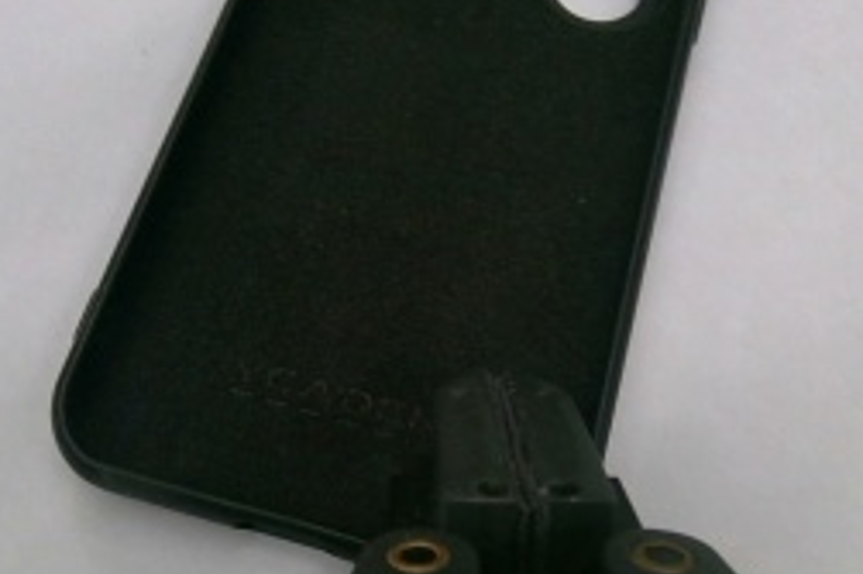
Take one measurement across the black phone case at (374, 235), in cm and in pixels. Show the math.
True span ≈ 8.2 cm
Edges: (149, 185), (635, 294)
Span in pixels = √((635 − 149)² + (294 − 185)²) = 498 px
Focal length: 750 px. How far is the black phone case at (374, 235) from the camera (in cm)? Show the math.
Depth = focal length × true span ÷ span in pixels = 750 × 8.2 ÷ 498 = 12.3 cm
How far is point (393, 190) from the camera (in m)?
0.119
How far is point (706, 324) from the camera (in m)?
0.125
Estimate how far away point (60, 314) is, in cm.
12.0
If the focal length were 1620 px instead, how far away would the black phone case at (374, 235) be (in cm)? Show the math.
Depth = focal length × true span ÷ span in pixels = 1620 × 8.2 ÷ 498 = 26.7 cm
